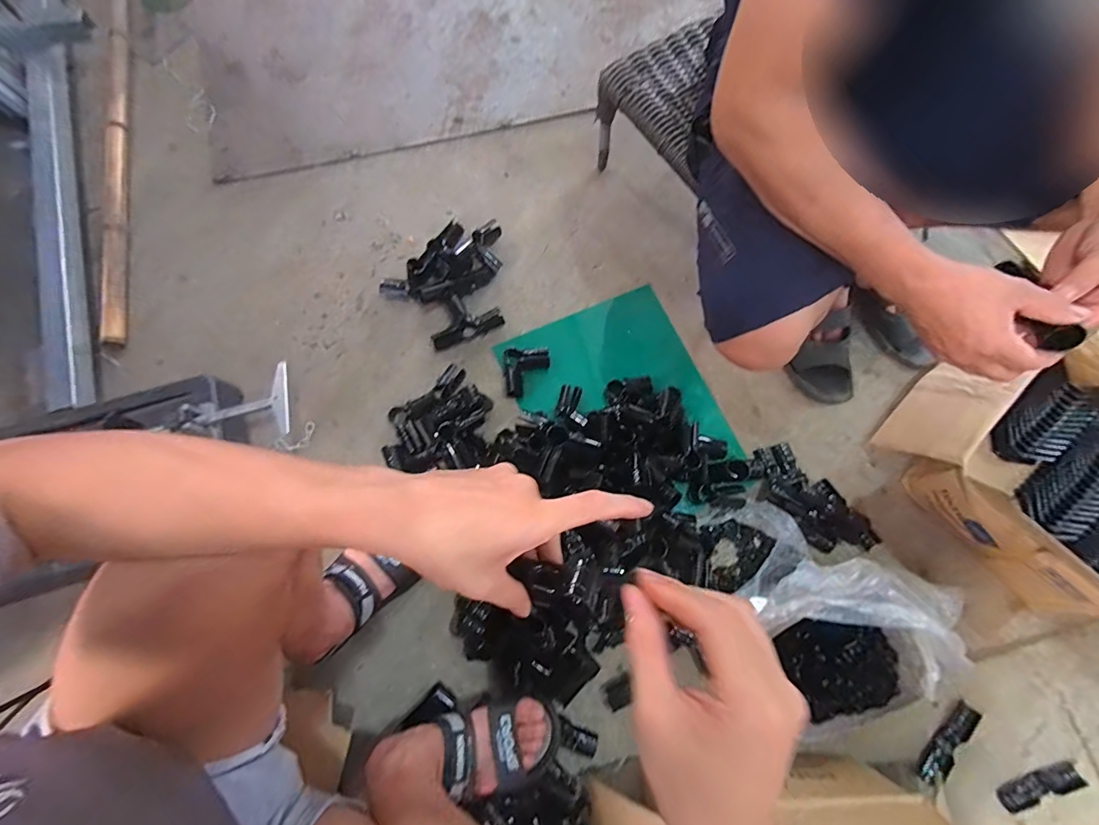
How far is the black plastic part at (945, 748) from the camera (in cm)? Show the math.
Edge pixels: (970, 705), (923, 783)
Physical span ≈ 13.3 cm
Apparent span = √((970 - 923)² + (783 - 705)²) = 91 px
Focal length ≈ 470 px
Distance = focal length · physical span / apparent span = 470 · 13.3 / 91 = 68.7 cm
